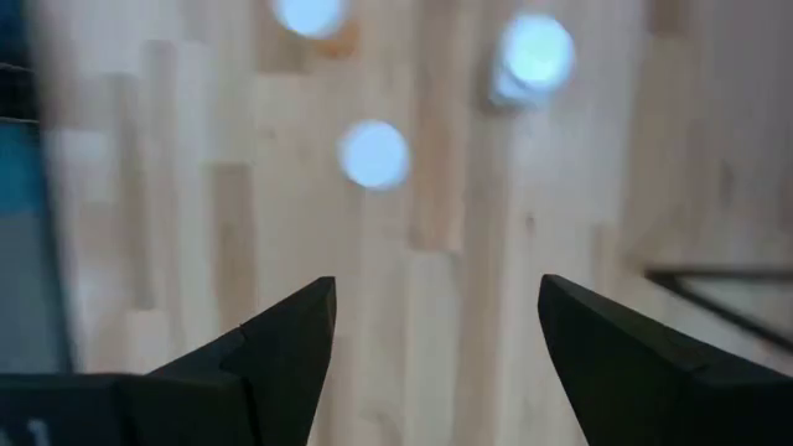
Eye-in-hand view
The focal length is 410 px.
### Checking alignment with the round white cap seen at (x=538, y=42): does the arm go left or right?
Right.

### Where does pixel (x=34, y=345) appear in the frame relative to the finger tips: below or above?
In the frame, pixel (x=34, y=345) is below the finger tips.

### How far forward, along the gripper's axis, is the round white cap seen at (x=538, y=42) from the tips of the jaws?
About 16.4 cm, forward only.

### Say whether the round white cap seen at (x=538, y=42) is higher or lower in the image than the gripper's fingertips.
The round white cap seen at (x=538, y=42) is higher in the image.

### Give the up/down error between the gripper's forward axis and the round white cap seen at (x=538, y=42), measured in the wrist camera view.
Offset is 7.4 cm up.

